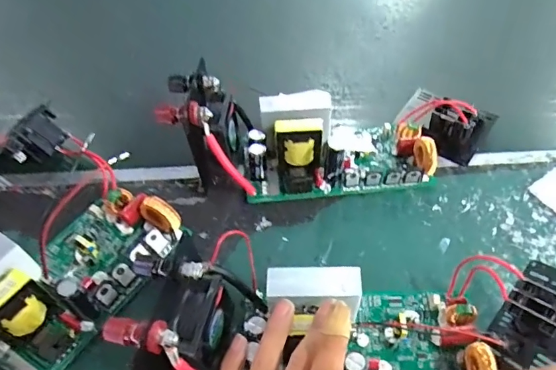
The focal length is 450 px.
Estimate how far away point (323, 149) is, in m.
0.40
